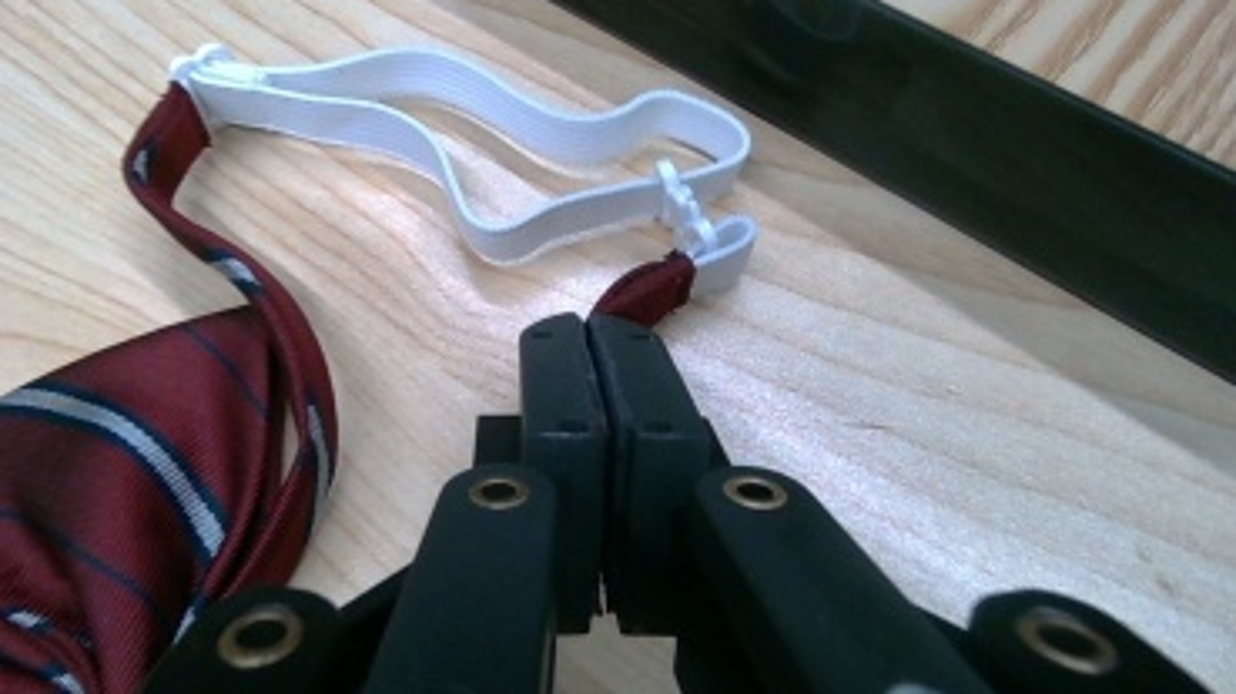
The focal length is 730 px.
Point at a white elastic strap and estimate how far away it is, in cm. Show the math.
Pixel: (319, 102)
Edge pixels: (201, 112), (710, 198)
Size in the image = √((710 − 201)² + (198 − 112)²) = 516 px
True size ≈ 9.5 cm
Distance = focal length × true size ÷ size in the image = 730 × 9.5 ÷ 516 = 13.4 cm
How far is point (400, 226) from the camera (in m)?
0.130
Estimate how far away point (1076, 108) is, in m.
0.093
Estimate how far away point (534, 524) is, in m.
0.065
